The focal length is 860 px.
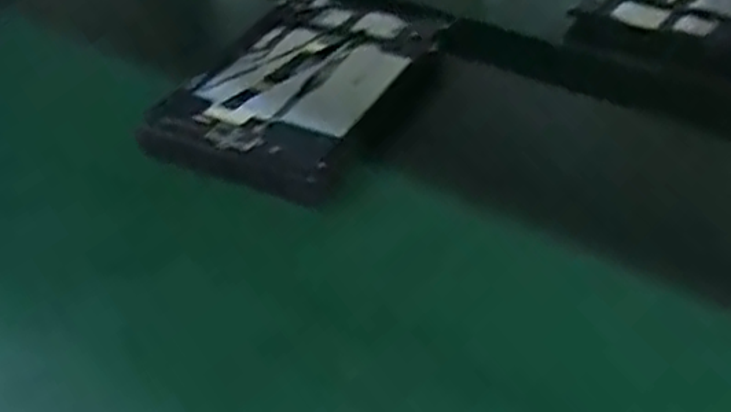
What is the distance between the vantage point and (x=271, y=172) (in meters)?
0.572

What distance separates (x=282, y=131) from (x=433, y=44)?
6.62 inches

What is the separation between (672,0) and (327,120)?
358 mm

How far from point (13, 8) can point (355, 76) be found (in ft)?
2.054

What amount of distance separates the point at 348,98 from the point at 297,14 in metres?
0.138

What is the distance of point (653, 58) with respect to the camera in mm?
718

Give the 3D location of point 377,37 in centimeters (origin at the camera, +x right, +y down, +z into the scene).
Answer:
(0.8, -13.9, 70.5)

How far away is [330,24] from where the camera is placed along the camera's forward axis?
0.726 meters

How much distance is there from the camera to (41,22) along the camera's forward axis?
3.633 ft

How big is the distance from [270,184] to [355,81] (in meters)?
0.140

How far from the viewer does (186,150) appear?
0.570m

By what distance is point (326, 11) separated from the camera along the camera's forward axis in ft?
2.445

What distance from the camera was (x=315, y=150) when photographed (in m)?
0.597

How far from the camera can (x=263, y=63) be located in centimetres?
67.2

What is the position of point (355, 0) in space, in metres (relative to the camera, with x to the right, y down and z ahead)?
(-0.010, -0.183, 0.758)

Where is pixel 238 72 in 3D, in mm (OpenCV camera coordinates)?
(-101, -106, 666)

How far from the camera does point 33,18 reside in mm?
1092

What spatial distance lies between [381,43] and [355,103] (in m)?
0.084
